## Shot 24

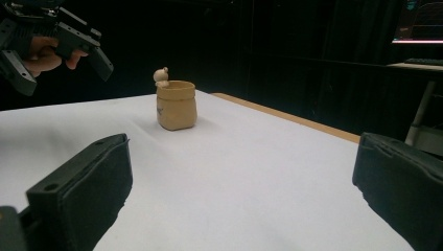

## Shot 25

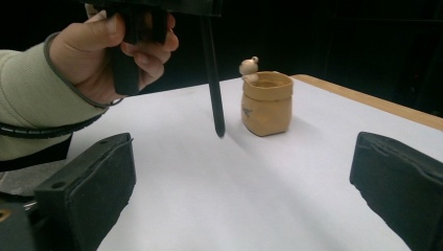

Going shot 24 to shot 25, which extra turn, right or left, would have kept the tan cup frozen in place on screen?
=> Right.
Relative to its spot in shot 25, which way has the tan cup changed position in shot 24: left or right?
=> Left.
